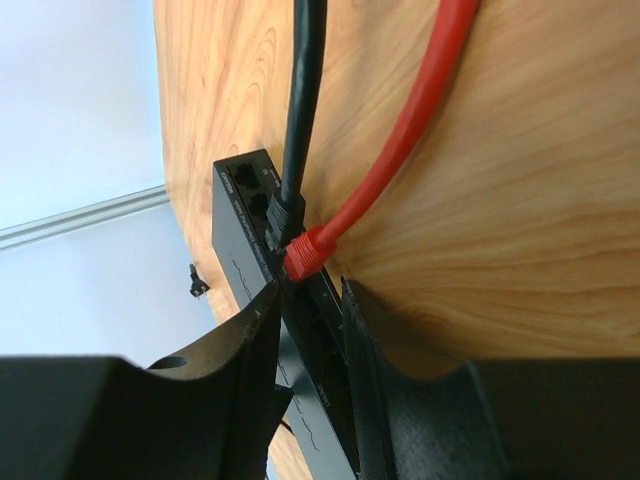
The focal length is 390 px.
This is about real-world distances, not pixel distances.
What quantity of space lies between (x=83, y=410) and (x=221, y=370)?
0.035 meters

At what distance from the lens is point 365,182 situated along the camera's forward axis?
99mm

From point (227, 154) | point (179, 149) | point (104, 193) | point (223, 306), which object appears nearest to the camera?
point (227, 154)

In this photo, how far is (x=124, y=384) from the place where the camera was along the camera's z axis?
3.4cm

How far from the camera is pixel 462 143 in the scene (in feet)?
0.255

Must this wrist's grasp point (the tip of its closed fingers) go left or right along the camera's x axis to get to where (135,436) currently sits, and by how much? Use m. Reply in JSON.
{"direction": "left", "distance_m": 0.016}

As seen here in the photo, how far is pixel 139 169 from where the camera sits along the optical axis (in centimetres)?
64.4

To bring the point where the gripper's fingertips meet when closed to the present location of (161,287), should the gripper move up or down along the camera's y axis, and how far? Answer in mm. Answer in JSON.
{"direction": "down", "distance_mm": 78}

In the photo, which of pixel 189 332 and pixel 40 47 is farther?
pixel 189 332

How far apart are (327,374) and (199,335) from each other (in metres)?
0.685

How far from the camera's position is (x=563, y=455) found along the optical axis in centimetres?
2.9

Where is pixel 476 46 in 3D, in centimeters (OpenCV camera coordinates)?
(2.8, -3.4, 6.8)

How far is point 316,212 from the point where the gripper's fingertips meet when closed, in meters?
0.031

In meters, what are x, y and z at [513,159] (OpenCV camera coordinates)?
(0.035, -0.014, 0.069)

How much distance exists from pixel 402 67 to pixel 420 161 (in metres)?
0.021

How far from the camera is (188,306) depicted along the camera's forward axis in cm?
77.8

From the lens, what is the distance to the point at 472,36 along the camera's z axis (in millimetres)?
68

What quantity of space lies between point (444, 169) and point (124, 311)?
30.69 inches

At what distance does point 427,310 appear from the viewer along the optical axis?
0.108 m

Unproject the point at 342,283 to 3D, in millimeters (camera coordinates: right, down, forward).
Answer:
(10, 18, 151)

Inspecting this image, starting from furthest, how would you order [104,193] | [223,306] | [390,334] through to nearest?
1. [104,193]
2. [223,306]
3. [390,334]

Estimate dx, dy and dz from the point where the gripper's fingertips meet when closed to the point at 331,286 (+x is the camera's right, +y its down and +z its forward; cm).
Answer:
(0.8, -0.1, 0.9)

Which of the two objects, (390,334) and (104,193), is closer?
(390,334)

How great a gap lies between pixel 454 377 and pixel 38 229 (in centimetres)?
82.9

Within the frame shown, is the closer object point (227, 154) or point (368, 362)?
point (368, 362)

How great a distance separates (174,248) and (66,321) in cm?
23.1

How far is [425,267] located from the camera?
0.337 ft
